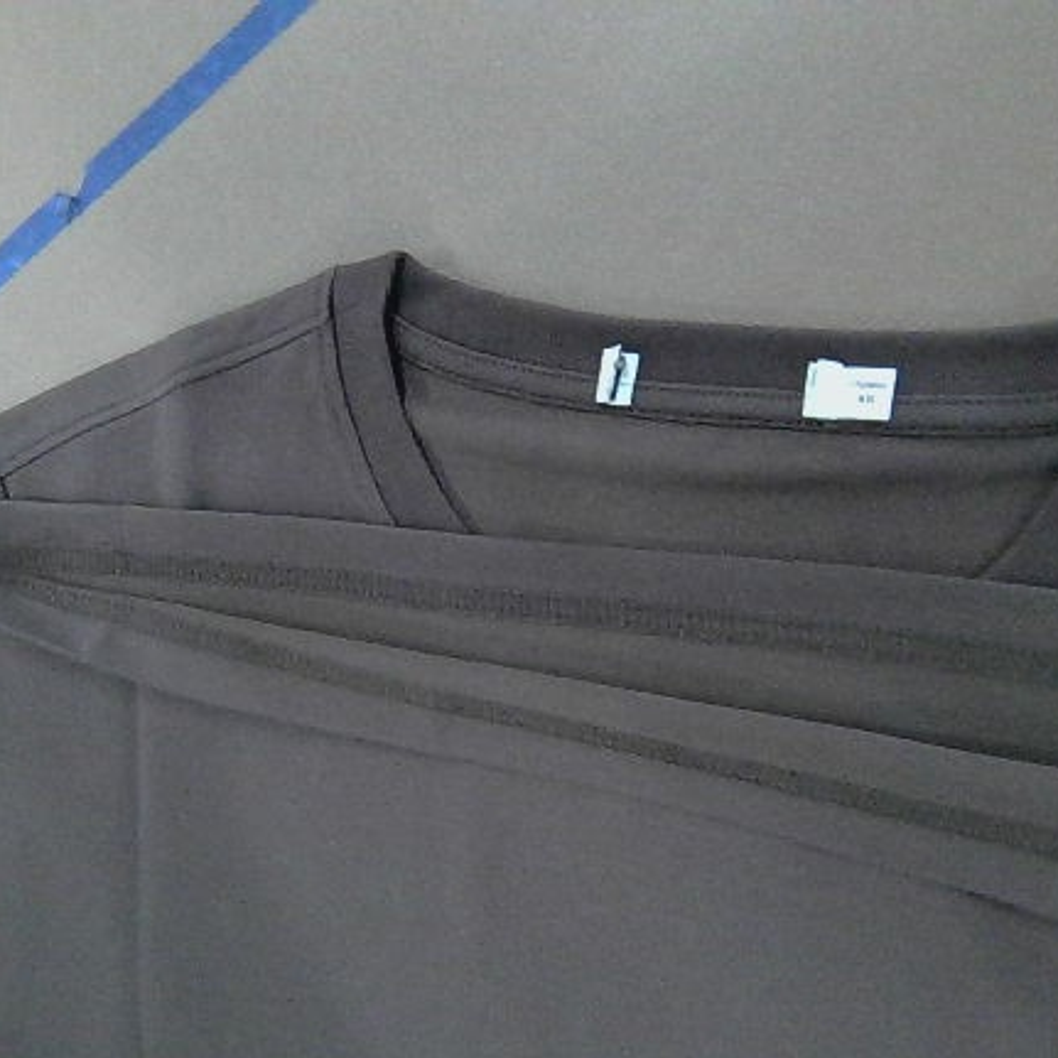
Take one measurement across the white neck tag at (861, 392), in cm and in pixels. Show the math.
True size: about 1.9 cm
Edge pixels: (807, 387), (892, 396)
Apparent size = sqrt((892 - 807)^2 + (396 - 387)^2) = 85 px
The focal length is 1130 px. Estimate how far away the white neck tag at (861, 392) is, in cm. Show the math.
Distance from the camera = focal length * true size / apparent size = 1130 * 1.9 / 85 = 25.3 cm
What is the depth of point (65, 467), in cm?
33.9
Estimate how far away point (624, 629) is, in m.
0.286
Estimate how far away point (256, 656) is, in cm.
32.6
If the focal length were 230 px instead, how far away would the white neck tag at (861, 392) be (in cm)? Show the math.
Distance from the camera = focal length * true size / apparent size = 230 * 1.9 / 85 = 5.1 cm
